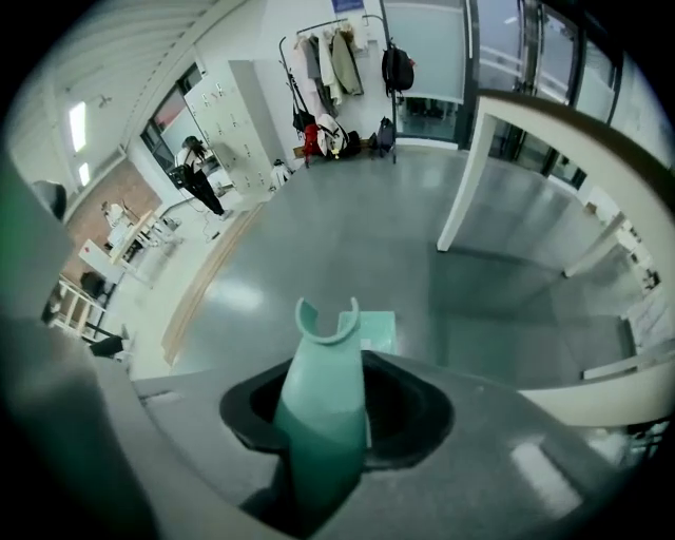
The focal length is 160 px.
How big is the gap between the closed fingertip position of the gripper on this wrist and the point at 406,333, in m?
0.630

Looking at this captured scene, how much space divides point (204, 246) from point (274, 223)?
1395 millimetres

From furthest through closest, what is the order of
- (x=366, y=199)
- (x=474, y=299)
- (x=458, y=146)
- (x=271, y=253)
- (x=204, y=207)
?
(x=204, y=207)
(x=458, y=146)
(x=366, y=199)
(x=271, y=253)
(x=474, y=299)

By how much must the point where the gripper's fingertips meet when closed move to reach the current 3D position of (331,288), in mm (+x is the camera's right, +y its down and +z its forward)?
(-33, 36, 689)

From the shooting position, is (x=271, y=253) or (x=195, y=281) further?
(x=195, y=281)

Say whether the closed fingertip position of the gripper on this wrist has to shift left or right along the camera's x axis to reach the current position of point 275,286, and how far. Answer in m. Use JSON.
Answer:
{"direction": "left", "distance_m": 0.353}

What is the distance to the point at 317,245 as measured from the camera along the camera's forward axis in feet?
3.184

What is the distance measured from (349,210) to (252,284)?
0.819 meters

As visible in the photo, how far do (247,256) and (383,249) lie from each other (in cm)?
92.6

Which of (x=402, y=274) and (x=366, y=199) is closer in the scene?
(x=402, y=274)

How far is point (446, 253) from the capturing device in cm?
78.8

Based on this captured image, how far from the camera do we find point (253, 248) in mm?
1083

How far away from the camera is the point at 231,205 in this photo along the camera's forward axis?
7.279 feet

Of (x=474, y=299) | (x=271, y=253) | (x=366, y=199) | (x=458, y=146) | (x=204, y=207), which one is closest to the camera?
(x=474, y=299)

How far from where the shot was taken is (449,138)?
1548mm

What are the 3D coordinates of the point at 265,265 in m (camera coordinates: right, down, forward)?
(-0.475, -0.035, 0.966)

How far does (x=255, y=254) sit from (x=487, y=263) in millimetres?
1464

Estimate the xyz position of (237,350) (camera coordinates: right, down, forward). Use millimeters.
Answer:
(-527, 415, 695)

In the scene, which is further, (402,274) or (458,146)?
(458,146)

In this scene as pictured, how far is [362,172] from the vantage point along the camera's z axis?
1.404 meters

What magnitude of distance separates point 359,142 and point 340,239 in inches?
61.42

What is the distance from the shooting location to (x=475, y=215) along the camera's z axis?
0.903m

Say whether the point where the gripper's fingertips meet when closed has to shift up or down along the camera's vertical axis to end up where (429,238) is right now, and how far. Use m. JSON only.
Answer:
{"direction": "up", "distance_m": 0.241}

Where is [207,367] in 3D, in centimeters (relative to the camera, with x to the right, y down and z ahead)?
(-74.5, 54.6, 66.2)

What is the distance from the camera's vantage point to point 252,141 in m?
1.522

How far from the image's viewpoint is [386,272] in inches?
31.19

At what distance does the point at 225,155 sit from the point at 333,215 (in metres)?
2.082
